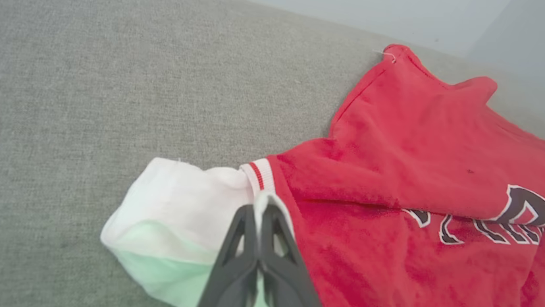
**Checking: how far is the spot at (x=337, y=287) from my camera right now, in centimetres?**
14.9 cm

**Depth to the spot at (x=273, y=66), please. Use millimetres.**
255 mm

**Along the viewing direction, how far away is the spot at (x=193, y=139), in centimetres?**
18.5 cm

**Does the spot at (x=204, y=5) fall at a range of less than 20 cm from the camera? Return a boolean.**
false

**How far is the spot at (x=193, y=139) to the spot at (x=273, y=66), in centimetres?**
10.3 cm

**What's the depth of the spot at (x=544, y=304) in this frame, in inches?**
7.6 in

